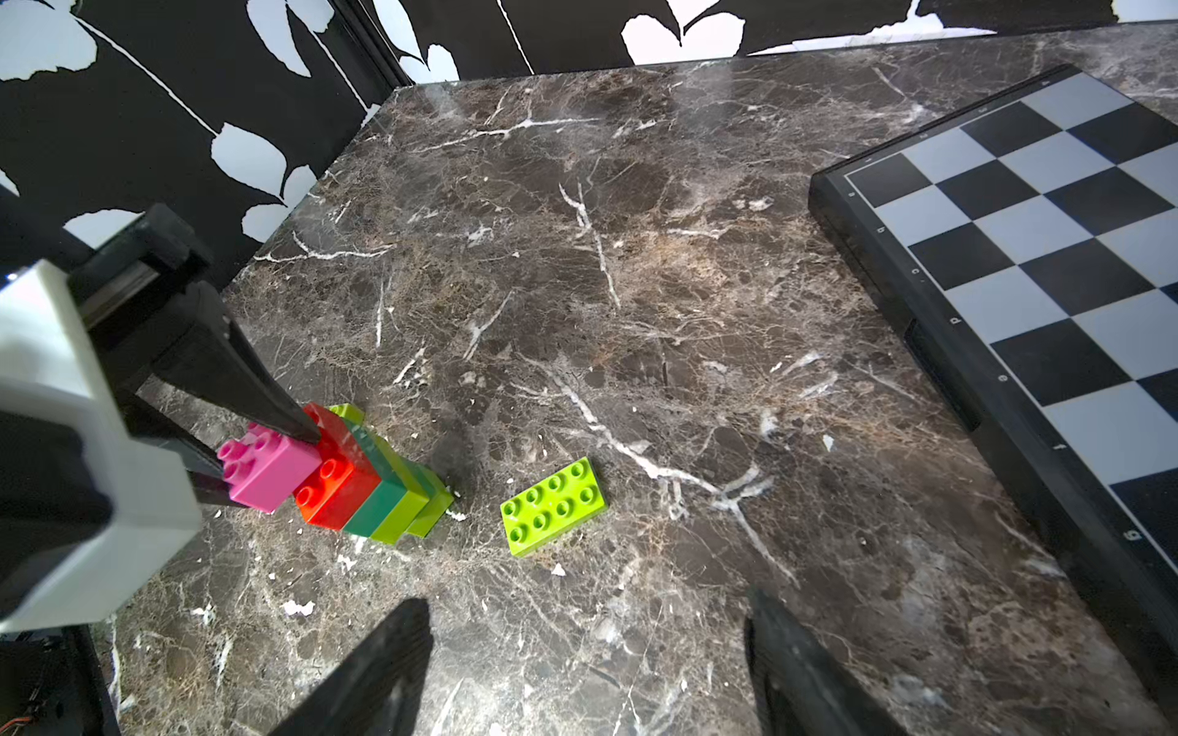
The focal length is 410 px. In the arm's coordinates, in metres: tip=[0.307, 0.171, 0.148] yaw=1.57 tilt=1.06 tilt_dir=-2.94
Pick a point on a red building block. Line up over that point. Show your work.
Red building block: pixel (357, 491)
Spot straight below the gripper: (680, 638)
Error right in the image ≈ -0.142 m
Error up in the image ≈ 0.058 m
Image right, in the arm's axes = (cos(yaw), sin(yaw)) = (cos(1.57), sin(1.57)) = (0.001, 1.000)
Image up, in the arm's axes = (-sin(yaw), cos(yaw)) = (-1.000, 0.001)
Move = error right × image right + error up × image up = -0.142 × (0.001, 1.000) + 0.058 × (-1.000, 0.001) = (-0.058, -0.142) m
Target = tip + move = (0.307, 0.171) + (-0.058, -0.142) = (0.249, 0.029) m
Distance to move = √((-0.058)² + (-0.142)²) = 0.153 m
Lined up before moving (within 0.02 m)? 0.153 ≥ 0.02, so no
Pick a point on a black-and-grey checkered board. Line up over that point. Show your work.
Black-and-grey checkered board: pixel (1052, 256)
Spot straight below the gripper: (680, 638)
Error right in the image ≈ 0.199 m
Error up in the image ≈ 0.144 m
Image right, in the arm's axes = (cos(yaw), sin(yaw)) = (cos(1.57), sin(1.57)) = (0.001, 1.000)
Image up, in the arm's axes = (-sin(yaw), cos(yaw)) = (-1.000, 0.001)
Move = error right × image right + error up × image up = 0.199 × (0.001, 1.000) + 0.144 × (-1.000, 0.001) = (-0.144, 0.199) m
Target = tip + move = (0.307, 0.171) + (-0.144, 0.199) = (0.163, 0.370) m
Distance to move = √((-0.144)² + 0.199²) = 0.246 m
Lined up before moving (within 0.02 m)? 0.246 ≥ 0.02, so no
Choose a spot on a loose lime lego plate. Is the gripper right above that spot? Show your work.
Loose lime lego plate: pixel (554, 506)
Spot straight below the gripper: (680, 638)
Error right in the image ≈ -0.066 m
Error up in the image ≈ 0.065 m
Image right, in the arm's axes = (cos(yaw), sin(yaw)) = (cos(1.57), sin(1.57)) = (0.001, 1.000)
Image up, in the arm's axes = (-sin(yaw), cos(yaw)) = (-1.000, 0.001)
Move = error right × image right + error up × image up = -0.066 × (0.001, 1.000) + 0.065 × (-1.000, 0.001) = (-0.065, -0.066) m
Target = tip + move = (0.307, 0.171) + (-0.065, -0.066) = (0.242, 0.105) m
Distance to move = √((-0.065)² + (-0.066)²) = 0.093 m
Lined up (within 0.02 m)? 0.093 ≥ 0.02, so no
